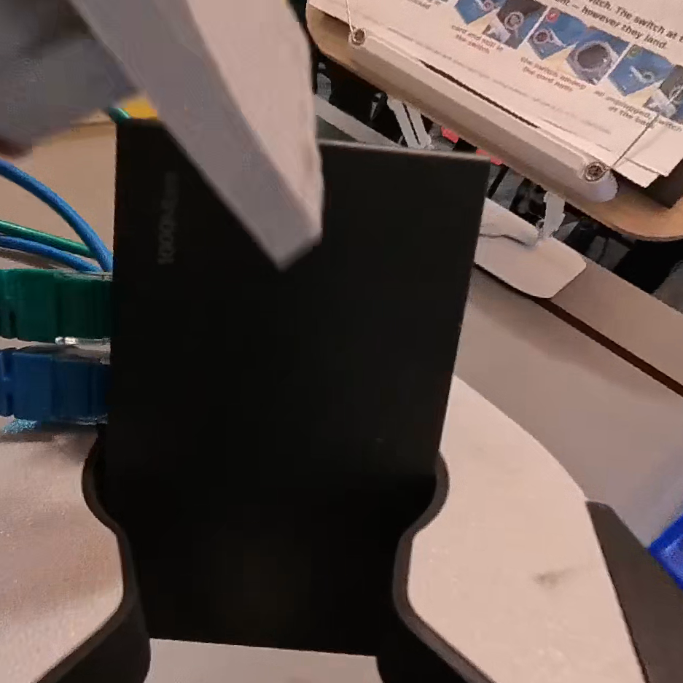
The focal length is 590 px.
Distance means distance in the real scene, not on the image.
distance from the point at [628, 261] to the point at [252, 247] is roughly 208.7 cm
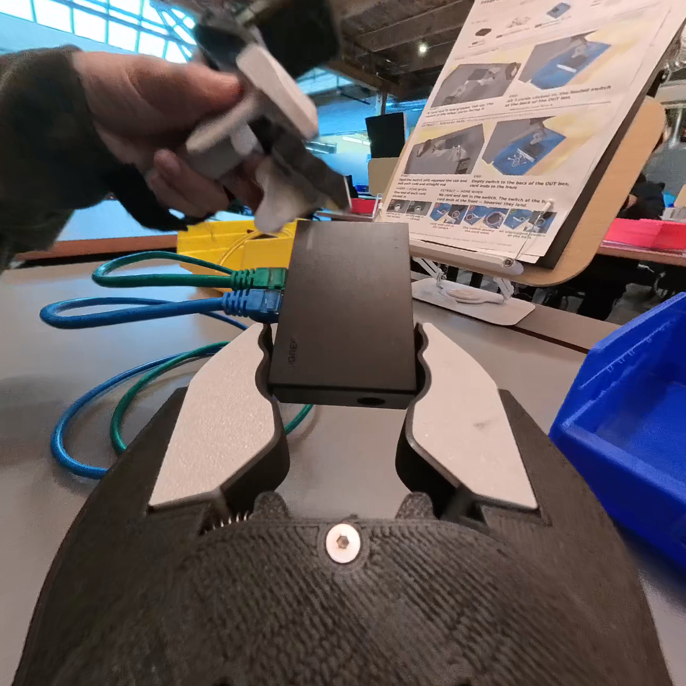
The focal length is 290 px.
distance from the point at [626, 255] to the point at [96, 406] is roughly 171.0 cm
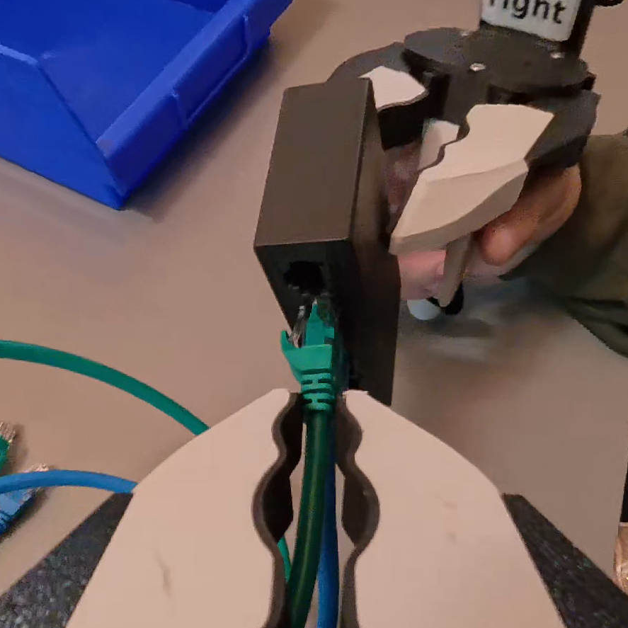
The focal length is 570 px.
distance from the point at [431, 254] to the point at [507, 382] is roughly 10.9 cm
